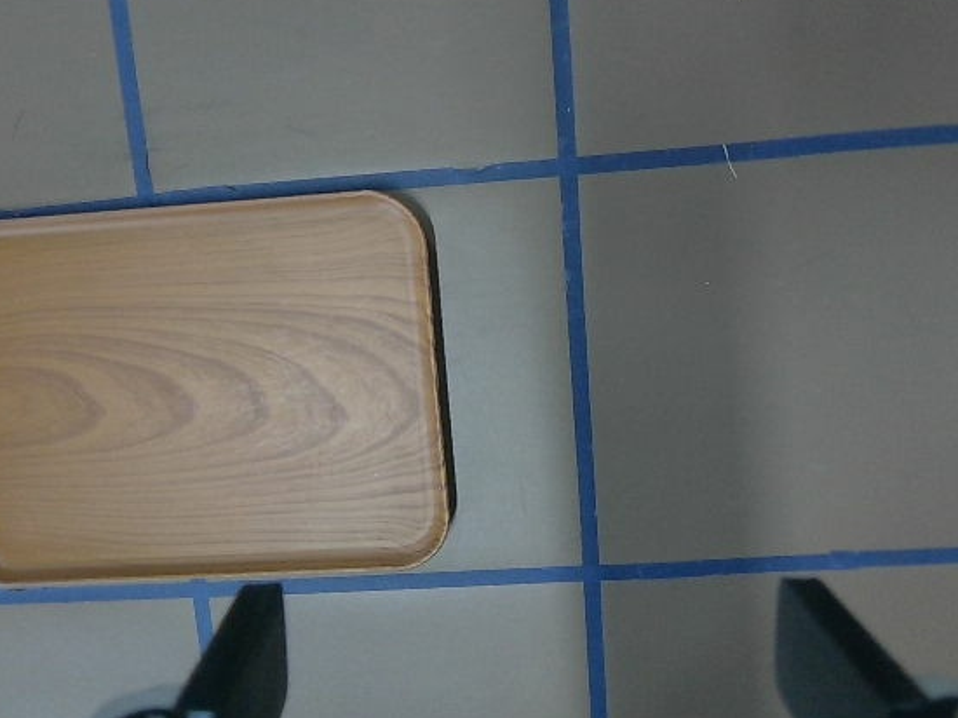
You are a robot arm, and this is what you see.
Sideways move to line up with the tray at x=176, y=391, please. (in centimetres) Left: 18.4 cm
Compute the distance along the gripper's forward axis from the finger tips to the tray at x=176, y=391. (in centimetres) 32.2 cm
